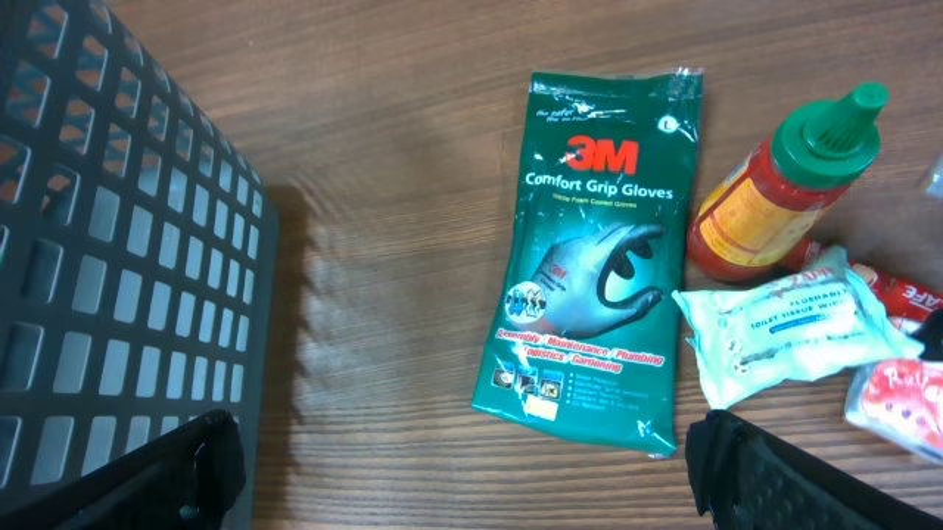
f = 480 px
Operator: Shift needed to aim at the green ribbed lid at pixel (x=827, y=140), excluding any forward motion? A rough figure will do.
Robot: Right by 158 millimetres, up by 30 millimetres
Operator: Say whether the white packet at pixel (x=797, y=329) is left of the gripper. (Y/N)
Robot: N
Operator: How far are the gripper fingertips from the bottle at pixel (x=763, y=206)? A rough figure will do.
Robot: Approx. 230 millimetres
Operator: Along the approach direction, how far is the white packet at pixel (x=797, y=329) past the fingertips? A rough figure will do.
Robot: Approx. 182 millimetres
Operator: gripper pushed 70 millimetres where it points... still short of the green ribbed lid at pixel (x=827, y=140)? (Y/N)
Robot: Y
